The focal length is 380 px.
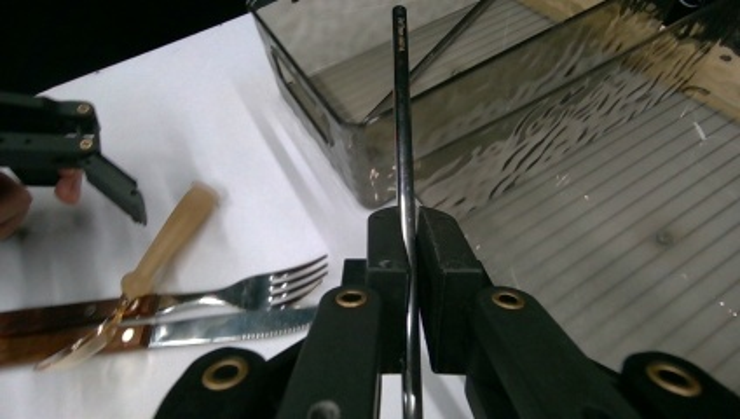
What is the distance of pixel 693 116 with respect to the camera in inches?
10.29

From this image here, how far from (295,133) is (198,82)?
0.399 ft

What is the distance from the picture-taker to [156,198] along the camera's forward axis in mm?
272

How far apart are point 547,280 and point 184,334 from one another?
203 millimetres

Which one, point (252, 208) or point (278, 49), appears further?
point (252, 208)

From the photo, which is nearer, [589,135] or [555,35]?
[555,35]

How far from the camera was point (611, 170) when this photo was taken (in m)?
0.24

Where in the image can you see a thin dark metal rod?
(402,131)

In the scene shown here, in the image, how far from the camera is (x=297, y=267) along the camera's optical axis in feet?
0.73

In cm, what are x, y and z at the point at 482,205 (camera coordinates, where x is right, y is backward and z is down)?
(7.1, -23.8, -0.3)

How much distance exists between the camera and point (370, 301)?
0.07 meters

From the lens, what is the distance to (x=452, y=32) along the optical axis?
0.34 metres

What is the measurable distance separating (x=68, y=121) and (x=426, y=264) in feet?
0.73

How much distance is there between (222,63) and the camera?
0.35 metres

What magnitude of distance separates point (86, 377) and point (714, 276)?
0.34 meters

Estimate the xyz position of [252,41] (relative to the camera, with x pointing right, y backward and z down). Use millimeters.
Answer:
(-115, -369, -165)

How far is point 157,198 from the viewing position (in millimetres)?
272
